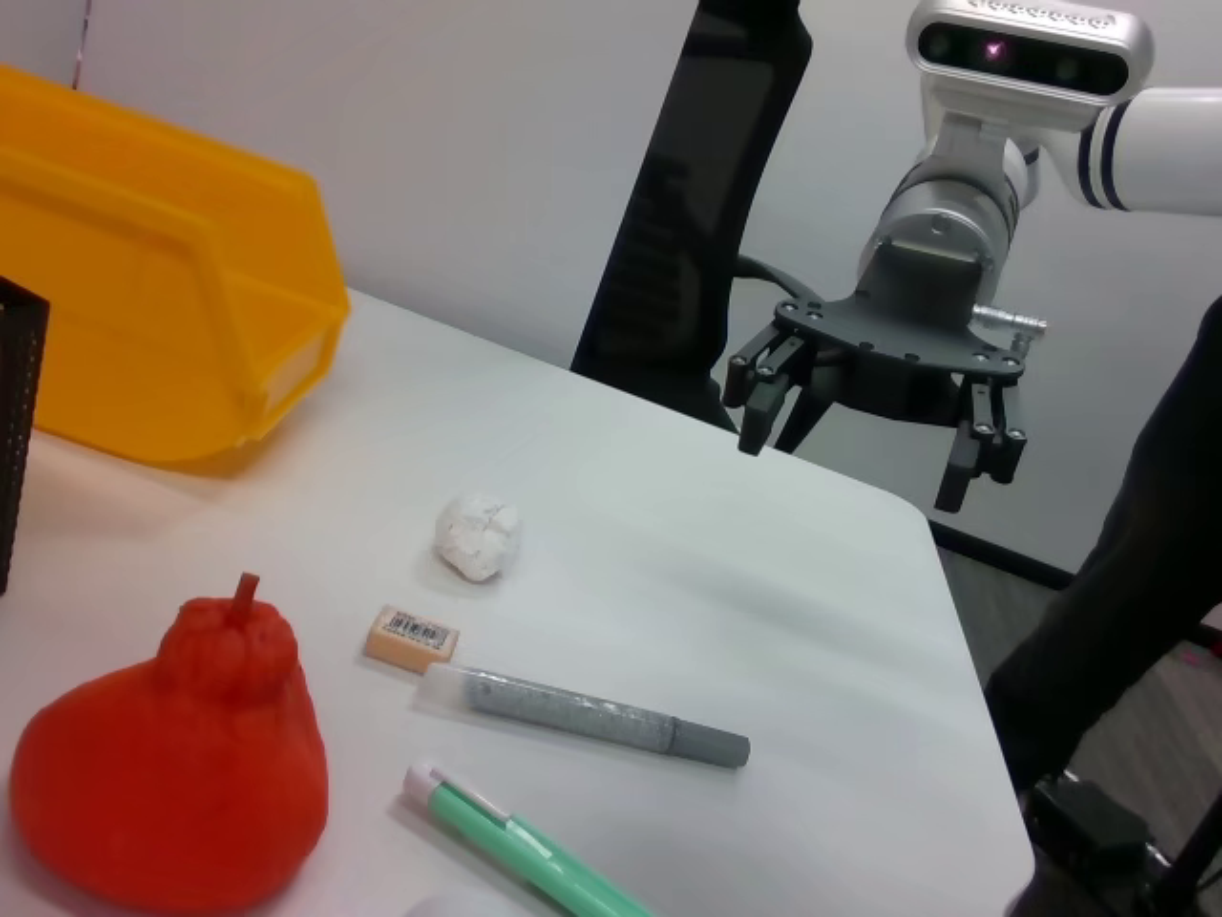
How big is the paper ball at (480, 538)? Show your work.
True span ≈ 3.9 cm
Opposite edges: (438, 517), (515, 556)
Span in the image = √((515 - 438)² + (556 - 517)²) = 86 px
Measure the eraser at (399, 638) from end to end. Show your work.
True span ≈ 3.3 cm
Opposite edges: (369, 628), (451, 656)
Span in the image = √((451 - 369)² + (656 - 628)²) = 87 px
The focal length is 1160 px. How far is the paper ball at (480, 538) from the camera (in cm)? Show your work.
Depth = focal length × true span / span in the image = 1160 × 3.9 / 86 = 52.6 cm
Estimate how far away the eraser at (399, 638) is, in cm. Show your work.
Depth = focal length × true span / span in the image = 1160 × 3.3 / 87 = 44.0 cm
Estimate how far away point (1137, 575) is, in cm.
148.6
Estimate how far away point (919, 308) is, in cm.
45.5
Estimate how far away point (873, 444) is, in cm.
297.0
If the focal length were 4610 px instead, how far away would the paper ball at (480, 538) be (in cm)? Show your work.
Depth = focal length × true span / span in the image = 4610 × 3.9 / 86 = 209.1 cm
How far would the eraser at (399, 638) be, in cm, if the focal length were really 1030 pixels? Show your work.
Depth = focal length × true span / span in the image = 1030 × 3.3 / 87 = 39.1 cm
